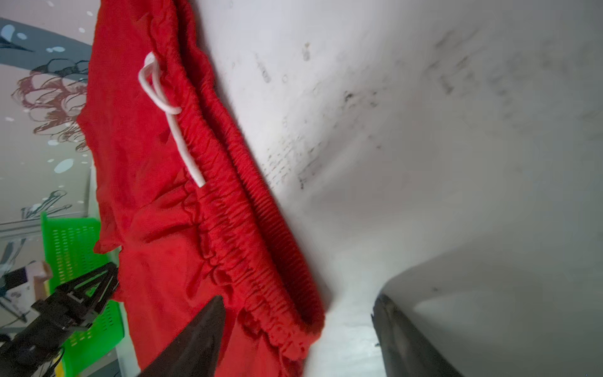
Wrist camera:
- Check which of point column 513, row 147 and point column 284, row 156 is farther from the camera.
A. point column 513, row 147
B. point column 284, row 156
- B
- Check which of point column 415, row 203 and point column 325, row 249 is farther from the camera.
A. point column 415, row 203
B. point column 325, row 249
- B
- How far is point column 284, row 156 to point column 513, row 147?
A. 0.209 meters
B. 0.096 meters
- B
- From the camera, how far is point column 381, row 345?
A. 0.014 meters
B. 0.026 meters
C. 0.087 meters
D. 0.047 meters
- C
